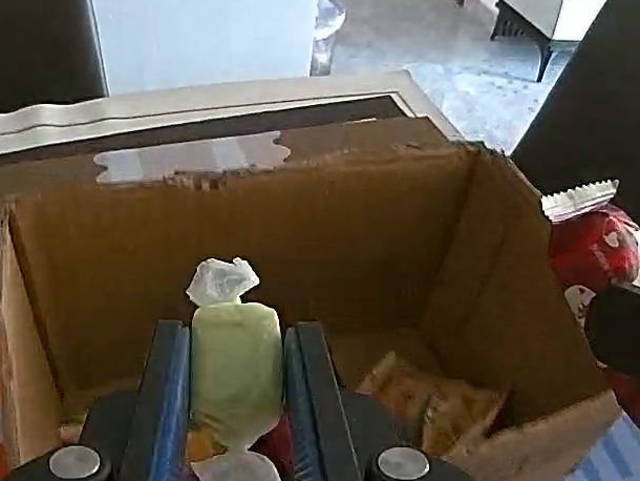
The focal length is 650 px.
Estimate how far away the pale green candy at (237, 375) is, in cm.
12.5
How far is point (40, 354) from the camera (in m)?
0.290
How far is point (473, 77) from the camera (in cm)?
224.9
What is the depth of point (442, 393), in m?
0.305
